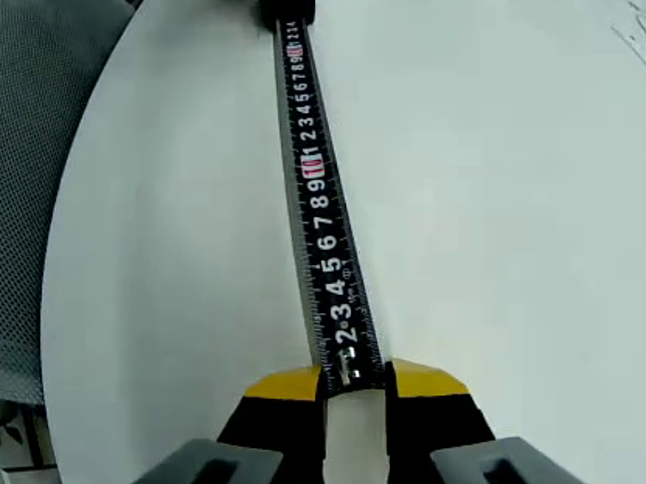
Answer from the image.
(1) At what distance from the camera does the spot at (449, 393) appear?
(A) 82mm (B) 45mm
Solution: (A)
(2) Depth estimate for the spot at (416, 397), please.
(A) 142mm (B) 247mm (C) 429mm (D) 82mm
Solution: (D)
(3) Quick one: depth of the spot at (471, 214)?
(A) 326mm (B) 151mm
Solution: (B)
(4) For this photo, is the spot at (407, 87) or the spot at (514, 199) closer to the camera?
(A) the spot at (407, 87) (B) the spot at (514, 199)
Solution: (B)
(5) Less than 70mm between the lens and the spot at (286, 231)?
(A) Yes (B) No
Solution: (B)
